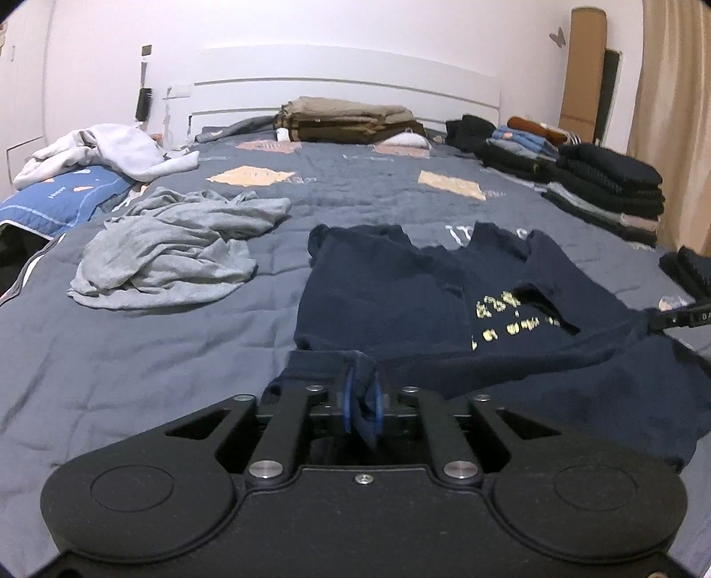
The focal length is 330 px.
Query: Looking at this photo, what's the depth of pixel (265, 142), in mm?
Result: 1240 mm
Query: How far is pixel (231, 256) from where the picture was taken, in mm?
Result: 361 mm
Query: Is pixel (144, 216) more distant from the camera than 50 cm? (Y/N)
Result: N
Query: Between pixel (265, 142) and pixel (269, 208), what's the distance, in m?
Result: 0.960 m
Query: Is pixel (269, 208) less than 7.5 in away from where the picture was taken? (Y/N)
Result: N
